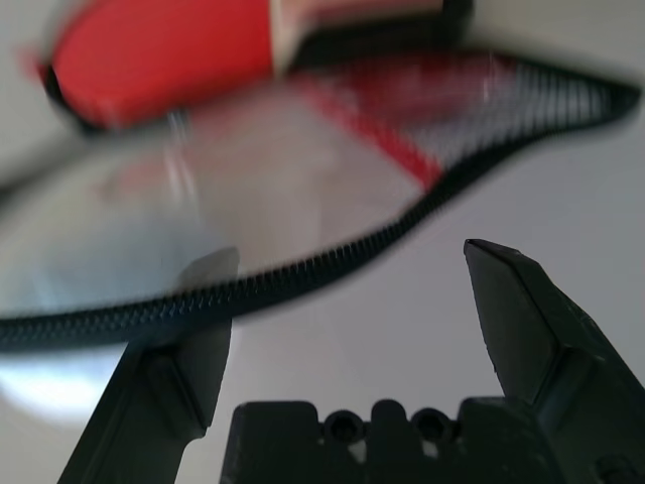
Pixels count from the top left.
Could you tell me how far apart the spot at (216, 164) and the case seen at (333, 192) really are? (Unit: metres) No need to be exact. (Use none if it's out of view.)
0.07 metres.

